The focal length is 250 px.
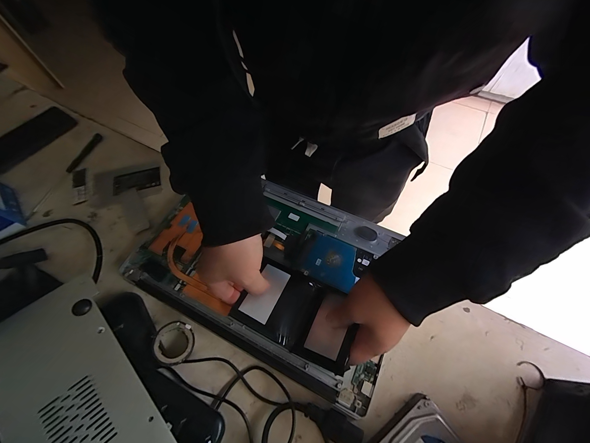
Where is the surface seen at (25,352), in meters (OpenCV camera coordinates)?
(-0.257, 0.124, 0.237)

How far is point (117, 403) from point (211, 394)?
0.304 feet

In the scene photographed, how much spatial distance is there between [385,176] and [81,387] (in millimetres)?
533

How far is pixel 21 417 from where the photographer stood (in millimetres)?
212

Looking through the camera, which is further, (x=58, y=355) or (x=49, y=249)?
(x=49, y=249)

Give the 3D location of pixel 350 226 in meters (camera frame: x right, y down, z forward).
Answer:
(0.084, 0.007, 0.376)

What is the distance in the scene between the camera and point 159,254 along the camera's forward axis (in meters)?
0.349

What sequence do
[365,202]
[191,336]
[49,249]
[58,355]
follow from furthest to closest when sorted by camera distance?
[365,202], [49,249], [191,336], [58,355]

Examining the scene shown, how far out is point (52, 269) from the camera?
34.9 cm

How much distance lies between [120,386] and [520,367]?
435 millimetres

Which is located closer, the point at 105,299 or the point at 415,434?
the point at 415,434

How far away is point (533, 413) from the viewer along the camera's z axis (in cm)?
27.0

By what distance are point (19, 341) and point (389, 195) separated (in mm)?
600

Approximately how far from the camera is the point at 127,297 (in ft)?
1.083

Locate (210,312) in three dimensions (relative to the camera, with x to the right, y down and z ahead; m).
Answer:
(-0.109, 0.116, 0.319)

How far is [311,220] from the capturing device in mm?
384

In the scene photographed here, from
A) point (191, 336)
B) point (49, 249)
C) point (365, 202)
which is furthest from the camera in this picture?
point (365, 202)

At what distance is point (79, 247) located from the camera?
0.370m

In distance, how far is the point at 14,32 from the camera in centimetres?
140.6

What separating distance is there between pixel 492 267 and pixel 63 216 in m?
0.557

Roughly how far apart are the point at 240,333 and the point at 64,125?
1.764 ft

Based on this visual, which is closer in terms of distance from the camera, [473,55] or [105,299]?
[473,55]

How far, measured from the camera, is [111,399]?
230 mm
